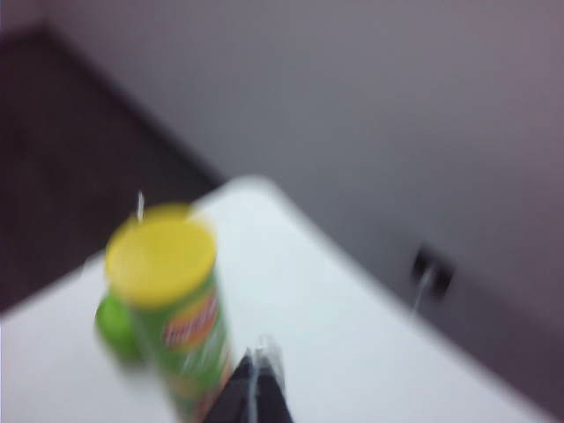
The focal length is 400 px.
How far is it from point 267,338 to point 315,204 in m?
0.768

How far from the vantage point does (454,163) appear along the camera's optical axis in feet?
2.494

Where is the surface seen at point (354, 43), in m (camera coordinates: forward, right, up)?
(0.810, 0.136, 0.336)

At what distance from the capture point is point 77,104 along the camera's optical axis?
227.5 centimetres

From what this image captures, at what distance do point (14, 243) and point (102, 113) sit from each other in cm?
93.7

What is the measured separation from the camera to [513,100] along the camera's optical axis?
2.050 feet

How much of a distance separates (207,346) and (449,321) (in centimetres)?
81.0

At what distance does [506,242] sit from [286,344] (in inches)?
20.40

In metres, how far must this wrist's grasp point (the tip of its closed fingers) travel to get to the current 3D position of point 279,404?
0.018

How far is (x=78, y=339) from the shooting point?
44.6 cm

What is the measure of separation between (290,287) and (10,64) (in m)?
3.064

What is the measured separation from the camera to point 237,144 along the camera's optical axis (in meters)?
1.419

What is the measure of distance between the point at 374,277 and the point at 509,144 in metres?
0.542

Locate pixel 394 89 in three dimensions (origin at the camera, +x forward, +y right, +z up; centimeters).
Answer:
(78.9, 21.0, 23.7)

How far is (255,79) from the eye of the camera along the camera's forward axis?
1.148m

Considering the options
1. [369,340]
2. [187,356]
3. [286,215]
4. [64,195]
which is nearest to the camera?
[187,356]

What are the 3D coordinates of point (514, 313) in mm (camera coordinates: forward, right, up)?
(801, 452, -205)

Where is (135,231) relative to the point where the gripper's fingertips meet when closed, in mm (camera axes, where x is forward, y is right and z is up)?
(183, -96, 23)

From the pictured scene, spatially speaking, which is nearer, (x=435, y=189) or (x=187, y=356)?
(x=187, y=356)

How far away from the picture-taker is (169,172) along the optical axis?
5.870ft

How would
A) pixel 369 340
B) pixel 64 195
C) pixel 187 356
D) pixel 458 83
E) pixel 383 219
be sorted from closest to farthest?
pixel 187 356, pixel 369 340, pixel 458 83, pixel 383 219, pixel 64 195

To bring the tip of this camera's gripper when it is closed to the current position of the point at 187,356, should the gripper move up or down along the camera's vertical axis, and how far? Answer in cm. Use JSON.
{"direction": "down", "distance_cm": 6.6}

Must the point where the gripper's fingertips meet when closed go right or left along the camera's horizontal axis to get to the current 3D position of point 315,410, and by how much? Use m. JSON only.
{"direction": "right", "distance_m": 0.036}

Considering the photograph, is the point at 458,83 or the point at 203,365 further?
the point at 458,83

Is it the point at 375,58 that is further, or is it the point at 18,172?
the point at 18,172

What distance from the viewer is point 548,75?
571 mm

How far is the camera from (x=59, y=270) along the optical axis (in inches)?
56.10
